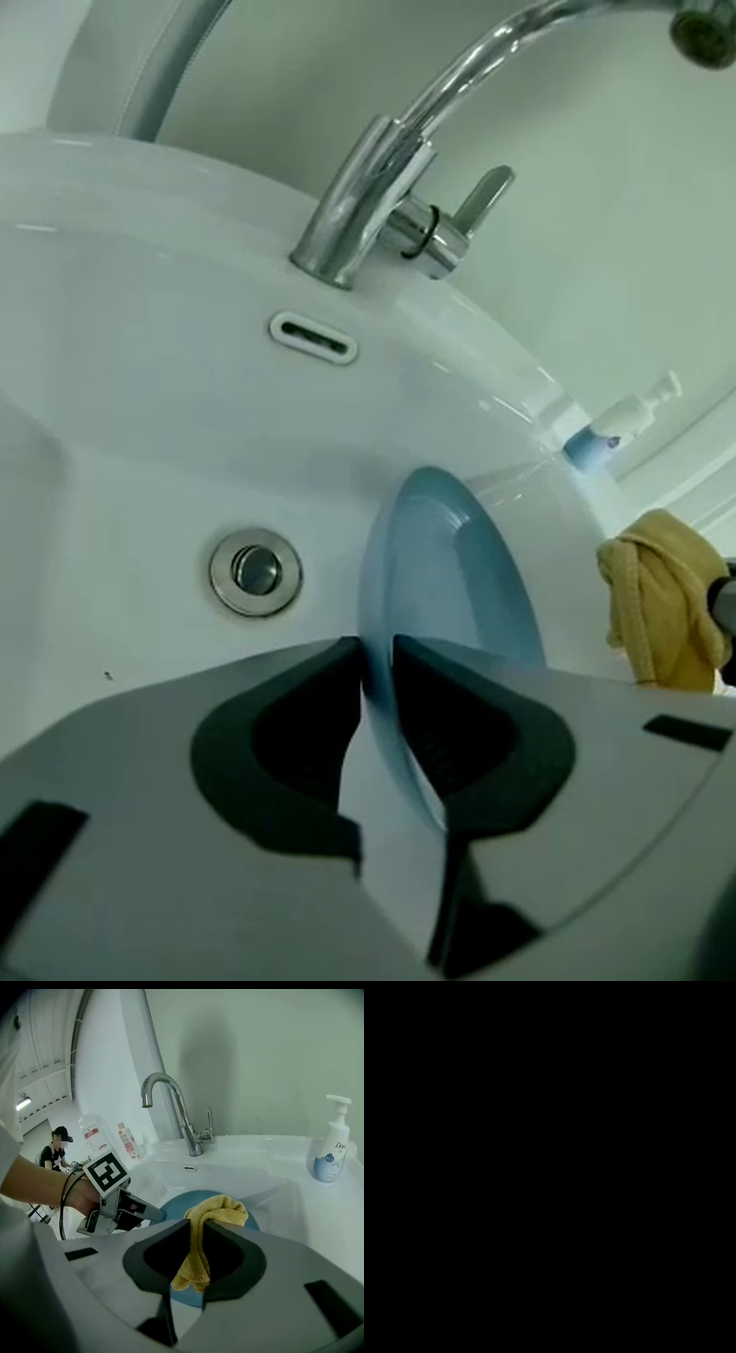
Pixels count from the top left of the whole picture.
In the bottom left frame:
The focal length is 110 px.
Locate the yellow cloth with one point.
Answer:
(213, 1210)

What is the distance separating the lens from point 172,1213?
242 mm

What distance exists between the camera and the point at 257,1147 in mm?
258

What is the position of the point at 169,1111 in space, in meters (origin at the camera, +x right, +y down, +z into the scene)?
(-0.075, -0.331, 0.554)

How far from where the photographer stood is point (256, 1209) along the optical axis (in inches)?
9.42

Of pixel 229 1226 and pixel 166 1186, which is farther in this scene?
pixel 166 1186

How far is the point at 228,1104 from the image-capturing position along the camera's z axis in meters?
0.369

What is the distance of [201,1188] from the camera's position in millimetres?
345

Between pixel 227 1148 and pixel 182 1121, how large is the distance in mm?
164

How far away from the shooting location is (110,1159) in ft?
0.581

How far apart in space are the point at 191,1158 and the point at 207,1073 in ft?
1.208

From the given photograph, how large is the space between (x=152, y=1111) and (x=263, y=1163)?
0.524 meters

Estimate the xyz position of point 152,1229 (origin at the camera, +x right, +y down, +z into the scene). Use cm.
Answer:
(-2.5, 4.7, 8.1)

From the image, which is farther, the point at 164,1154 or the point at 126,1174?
the point at 164,1154

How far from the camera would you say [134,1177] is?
0.504 m

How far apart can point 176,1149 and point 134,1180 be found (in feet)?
0.821

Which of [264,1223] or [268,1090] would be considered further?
[268,1090]

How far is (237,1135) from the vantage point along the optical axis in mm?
297
